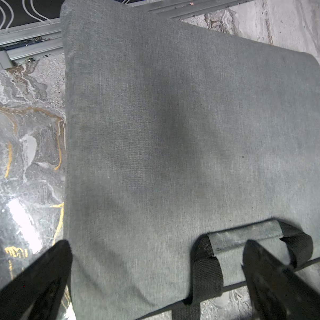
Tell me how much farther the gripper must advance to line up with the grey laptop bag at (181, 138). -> approx. 118 mm
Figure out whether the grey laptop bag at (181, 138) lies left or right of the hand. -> right
